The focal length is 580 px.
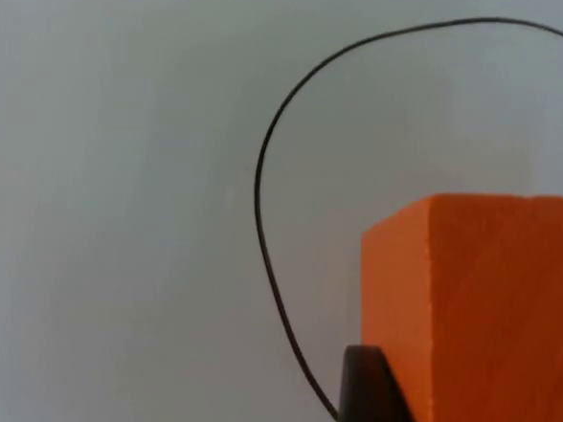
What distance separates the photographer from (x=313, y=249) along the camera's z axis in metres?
0.146

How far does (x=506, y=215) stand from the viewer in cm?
8.8

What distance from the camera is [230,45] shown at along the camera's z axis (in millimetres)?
152

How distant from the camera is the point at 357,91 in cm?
15.3

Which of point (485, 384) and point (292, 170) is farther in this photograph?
point (292, 170)

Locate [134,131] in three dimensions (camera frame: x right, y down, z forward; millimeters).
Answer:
(-38, -20, 151)

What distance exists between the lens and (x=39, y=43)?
0.150m

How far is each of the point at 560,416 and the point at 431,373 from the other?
0.72 inches

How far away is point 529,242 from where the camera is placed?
8.7 centimetres

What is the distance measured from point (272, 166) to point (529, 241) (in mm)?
75

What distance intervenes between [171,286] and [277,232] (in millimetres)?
30

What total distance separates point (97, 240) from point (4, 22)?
0.060m

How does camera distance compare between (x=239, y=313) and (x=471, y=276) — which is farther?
(x=239, y=313)

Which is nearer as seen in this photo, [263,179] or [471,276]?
[471,276]

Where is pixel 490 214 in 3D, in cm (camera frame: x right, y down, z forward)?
(3.1, 0.1, 8.8)

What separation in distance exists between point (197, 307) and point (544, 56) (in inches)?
4.33

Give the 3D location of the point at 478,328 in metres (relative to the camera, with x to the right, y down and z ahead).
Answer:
(0.029, 0.017, 0.085)

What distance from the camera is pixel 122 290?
0.144 meters

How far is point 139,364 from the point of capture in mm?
143

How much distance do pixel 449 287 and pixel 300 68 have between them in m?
0.084

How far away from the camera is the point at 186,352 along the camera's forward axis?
0.472ft
